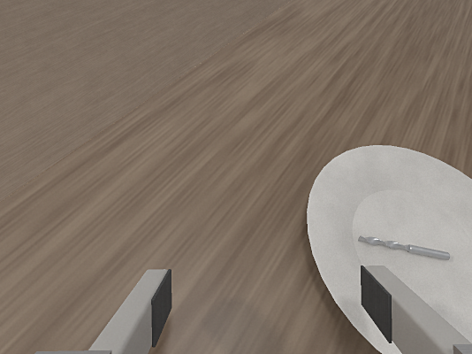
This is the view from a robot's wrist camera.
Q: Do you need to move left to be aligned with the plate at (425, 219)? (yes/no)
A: no
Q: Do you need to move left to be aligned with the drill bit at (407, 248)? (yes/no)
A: no
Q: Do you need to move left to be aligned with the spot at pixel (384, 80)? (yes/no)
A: no
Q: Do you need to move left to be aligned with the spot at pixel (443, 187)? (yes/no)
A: no
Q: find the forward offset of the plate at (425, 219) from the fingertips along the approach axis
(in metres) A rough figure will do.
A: 0.08
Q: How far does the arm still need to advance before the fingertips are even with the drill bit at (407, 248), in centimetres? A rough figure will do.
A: 6
